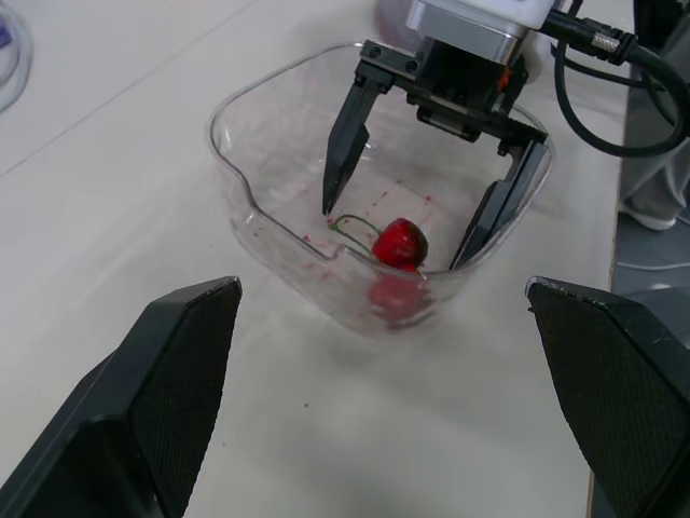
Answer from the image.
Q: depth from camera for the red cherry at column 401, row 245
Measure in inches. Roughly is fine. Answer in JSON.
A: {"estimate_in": 9}
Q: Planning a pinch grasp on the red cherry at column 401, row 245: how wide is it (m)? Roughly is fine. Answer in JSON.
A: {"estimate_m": 0.03}
